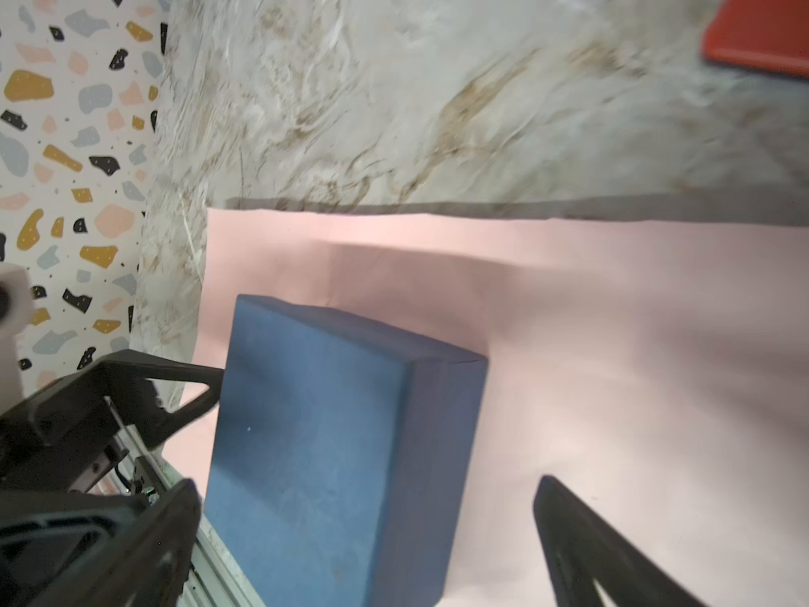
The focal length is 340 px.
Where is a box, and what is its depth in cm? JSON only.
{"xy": [335, 446], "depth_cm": 13.8}
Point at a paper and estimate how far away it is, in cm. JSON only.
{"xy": [650, 368], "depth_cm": 13.2}
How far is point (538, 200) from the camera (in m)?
0.164
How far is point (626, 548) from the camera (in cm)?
6.8
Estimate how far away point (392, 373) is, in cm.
12.3
